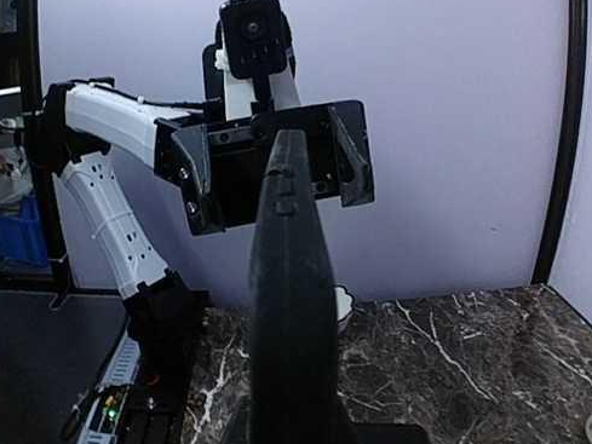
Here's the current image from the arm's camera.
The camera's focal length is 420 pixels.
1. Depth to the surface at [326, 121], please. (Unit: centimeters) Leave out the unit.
24.2
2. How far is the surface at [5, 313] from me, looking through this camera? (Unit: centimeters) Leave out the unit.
64.6
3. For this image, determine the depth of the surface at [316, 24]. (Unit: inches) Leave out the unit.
24.6
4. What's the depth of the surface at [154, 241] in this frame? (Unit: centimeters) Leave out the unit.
73.0
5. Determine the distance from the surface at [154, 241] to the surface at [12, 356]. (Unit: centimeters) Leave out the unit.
33.2
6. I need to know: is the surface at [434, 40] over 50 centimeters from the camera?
Yes.
